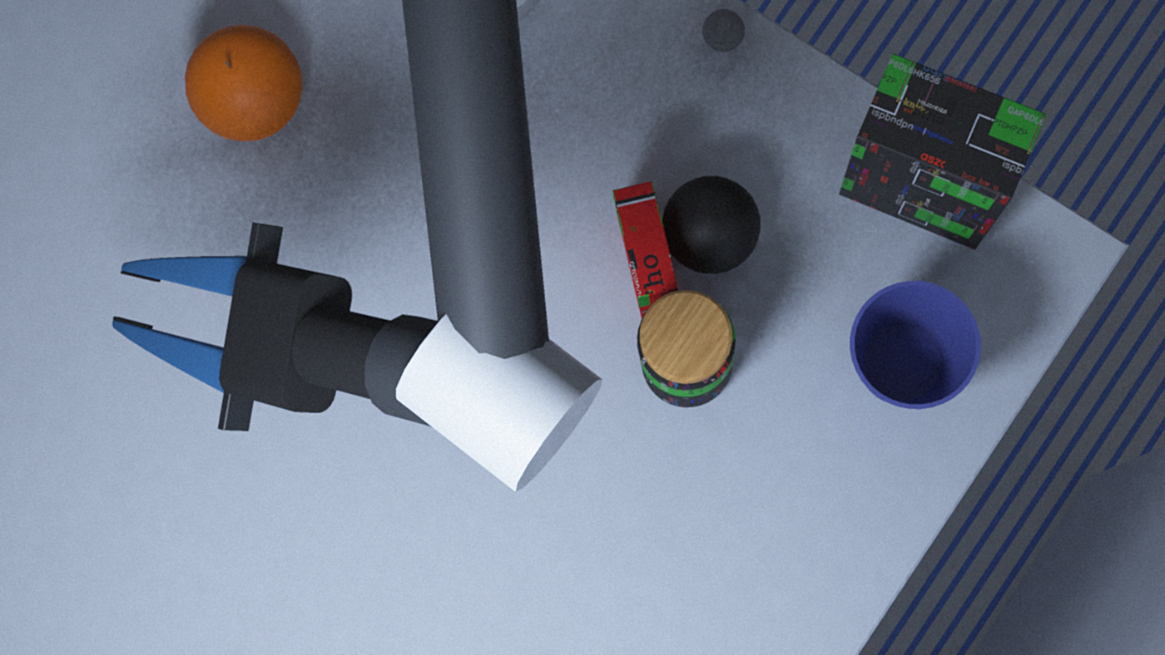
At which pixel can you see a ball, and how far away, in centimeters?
(711, 224), 120.7 centimeters

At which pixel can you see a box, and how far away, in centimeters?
[939,152], 111.9 centimeters

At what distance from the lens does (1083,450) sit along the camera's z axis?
2074mm

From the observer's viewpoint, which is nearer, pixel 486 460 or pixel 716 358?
pixel 486 460

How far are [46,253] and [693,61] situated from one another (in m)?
0.478

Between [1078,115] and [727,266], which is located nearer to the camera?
[727,266]

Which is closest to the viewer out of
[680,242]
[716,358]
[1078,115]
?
[716,358]

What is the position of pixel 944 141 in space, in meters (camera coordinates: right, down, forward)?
(0.220, -0.113, 1.120)

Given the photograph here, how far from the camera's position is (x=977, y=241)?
4.054ft

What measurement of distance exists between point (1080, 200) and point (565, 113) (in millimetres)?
1014

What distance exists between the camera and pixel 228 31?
1.253m

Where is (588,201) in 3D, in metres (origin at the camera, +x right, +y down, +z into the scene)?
(0.004, -0.088, 1.283)

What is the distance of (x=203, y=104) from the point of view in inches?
49.09

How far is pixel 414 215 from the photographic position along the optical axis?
1.289 meters

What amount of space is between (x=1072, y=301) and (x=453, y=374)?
524mm

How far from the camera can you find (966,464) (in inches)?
48.68

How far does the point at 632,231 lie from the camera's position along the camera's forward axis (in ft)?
3.921

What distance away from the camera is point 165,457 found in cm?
127.2

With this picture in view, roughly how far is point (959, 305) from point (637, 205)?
0.712 ft
